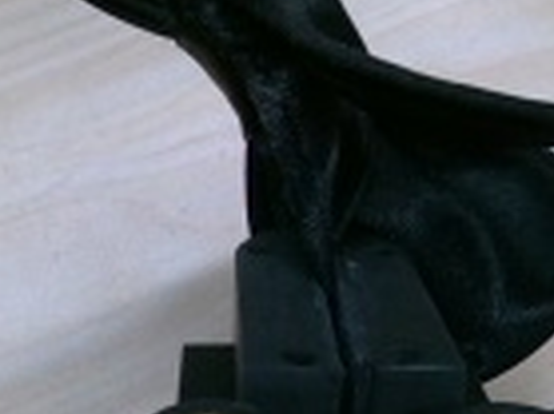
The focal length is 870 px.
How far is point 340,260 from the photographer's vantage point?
0.367 feet

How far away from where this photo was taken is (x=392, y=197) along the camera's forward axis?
0.123m

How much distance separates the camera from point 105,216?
19.5 cm

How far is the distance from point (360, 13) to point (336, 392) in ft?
0.470

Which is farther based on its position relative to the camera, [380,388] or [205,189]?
[205,189]

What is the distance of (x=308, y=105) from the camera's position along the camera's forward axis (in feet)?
0.378

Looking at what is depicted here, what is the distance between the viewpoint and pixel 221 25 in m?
0.110

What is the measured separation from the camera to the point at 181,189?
0.197 metres

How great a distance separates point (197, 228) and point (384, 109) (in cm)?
8.5

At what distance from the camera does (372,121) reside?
0.392 ft

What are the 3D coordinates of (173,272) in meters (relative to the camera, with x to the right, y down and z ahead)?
(-0.023, 0.015, 0.191)

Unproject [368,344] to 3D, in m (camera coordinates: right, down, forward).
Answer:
(0.009, 0.014, 0.088)

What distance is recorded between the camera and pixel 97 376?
18.3cm

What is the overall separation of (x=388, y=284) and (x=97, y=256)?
0.342ft

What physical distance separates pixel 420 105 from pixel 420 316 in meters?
0.032

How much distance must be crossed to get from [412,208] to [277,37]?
1.23 inches

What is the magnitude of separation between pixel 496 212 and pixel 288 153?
0.033 meters

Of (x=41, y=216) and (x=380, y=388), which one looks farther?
(x=41, y=216)

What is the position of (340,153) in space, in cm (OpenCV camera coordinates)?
(0.8, -0.7, 11.7)

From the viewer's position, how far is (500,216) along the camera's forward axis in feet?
0.409

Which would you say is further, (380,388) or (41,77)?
(41,77)
